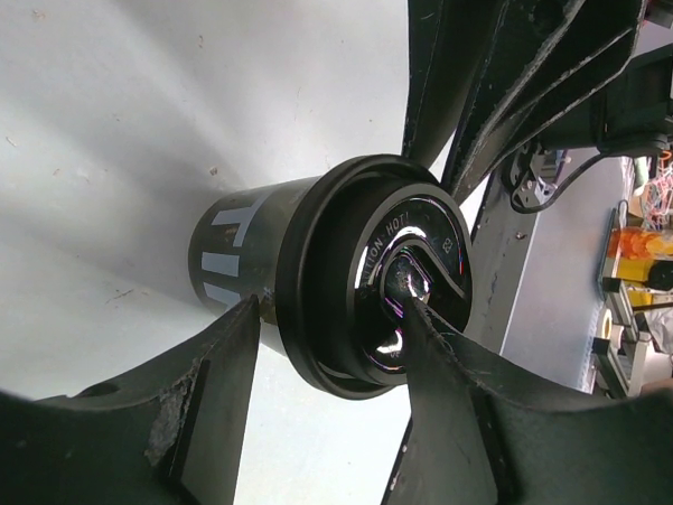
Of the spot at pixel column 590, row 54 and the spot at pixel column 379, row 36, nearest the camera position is the spot at pixel column 590, row 54.
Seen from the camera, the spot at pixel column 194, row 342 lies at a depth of 10.4 cm.
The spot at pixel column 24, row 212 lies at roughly 15.4 cm from the camera.
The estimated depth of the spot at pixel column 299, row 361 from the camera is 13.7 cm.
